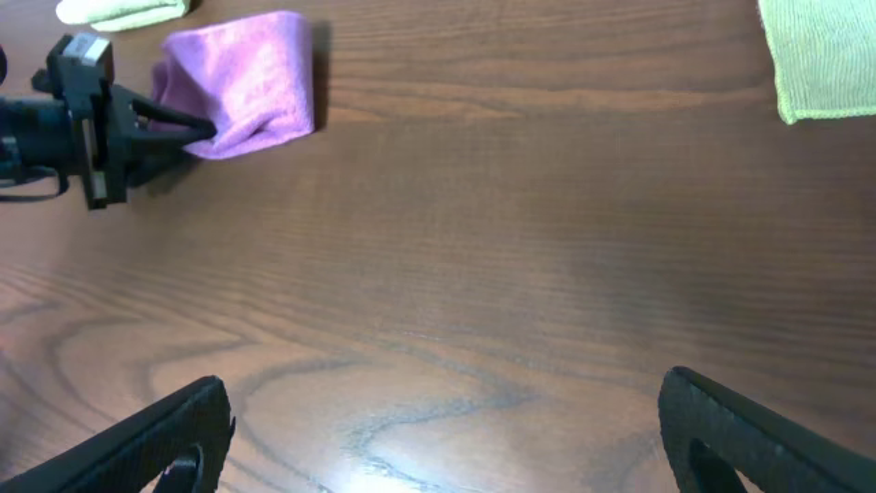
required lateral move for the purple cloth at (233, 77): Left.
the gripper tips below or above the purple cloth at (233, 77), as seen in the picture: Below.
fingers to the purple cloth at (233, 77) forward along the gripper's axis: 312 millimeters.
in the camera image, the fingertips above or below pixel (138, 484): Above.
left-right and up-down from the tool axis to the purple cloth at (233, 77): Left: 166 millimeters / up: 46 millimeters.
